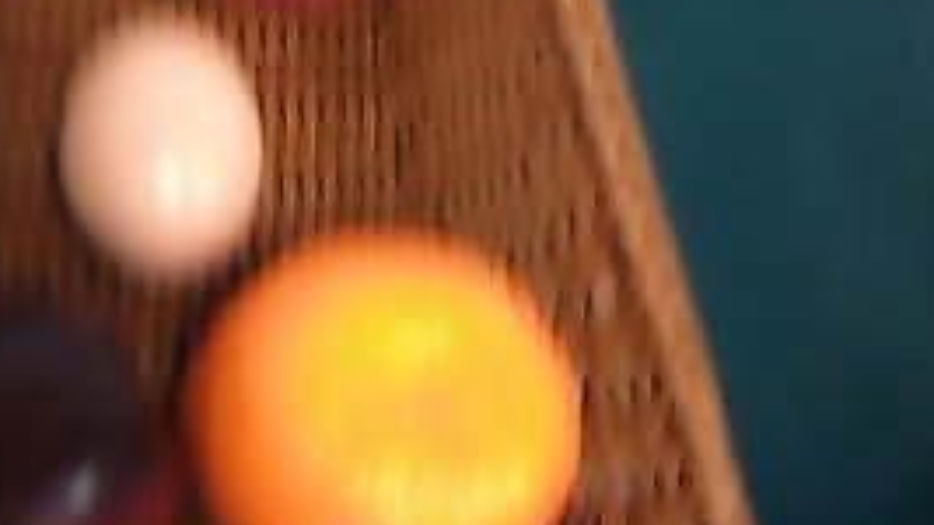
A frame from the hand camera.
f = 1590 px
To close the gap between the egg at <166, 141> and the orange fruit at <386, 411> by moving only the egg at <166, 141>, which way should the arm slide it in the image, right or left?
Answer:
Right
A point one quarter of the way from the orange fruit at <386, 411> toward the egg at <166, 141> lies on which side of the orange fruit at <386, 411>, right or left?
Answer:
Left
